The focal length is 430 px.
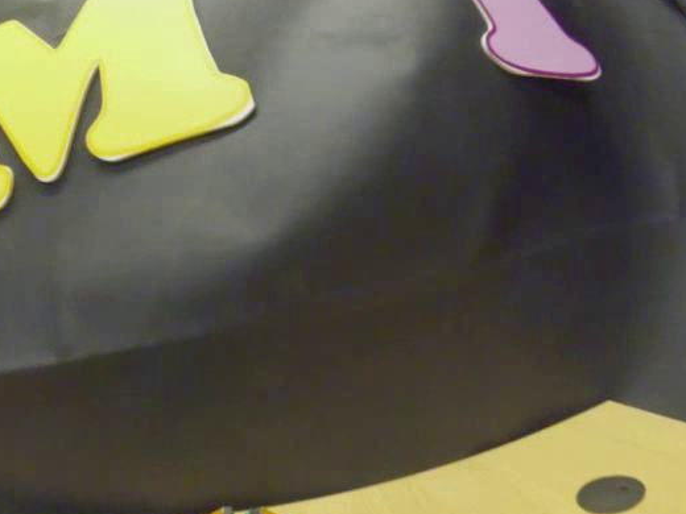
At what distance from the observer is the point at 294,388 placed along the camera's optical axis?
30.6 cm

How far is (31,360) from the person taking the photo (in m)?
0.268

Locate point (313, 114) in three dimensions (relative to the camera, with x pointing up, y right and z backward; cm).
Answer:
(13.1, -1.8, -32.3)

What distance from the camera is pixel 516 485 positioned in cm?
27.8

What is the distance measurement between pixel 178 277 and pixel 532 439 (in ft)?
1.207

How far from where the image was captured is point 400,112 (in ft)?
1.070

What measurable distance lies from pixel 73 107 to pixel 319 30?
0.240 meters

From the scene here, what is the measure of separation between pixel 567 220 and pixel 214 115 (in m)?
0.315

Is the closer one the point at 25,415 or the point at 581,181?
the point at 25,415

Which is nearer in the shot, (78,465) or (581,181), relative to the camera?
(78,465)

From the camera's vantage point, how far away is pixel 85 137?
310 millimetres

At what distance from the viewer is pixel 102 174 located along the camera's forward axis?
30.5 centimetres

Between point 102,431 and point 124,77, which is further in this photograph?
point 124,77

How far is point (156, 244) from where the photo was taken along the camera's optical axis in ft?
0.978

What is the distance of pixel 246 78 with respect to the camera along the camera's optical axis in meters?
0.328

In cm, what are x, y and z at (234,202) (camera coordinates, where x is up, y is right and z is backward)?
(4.8, -8.0, -30.8)

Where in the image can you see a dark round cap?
(611,493)

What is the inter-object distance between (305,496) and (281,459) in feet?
0.167
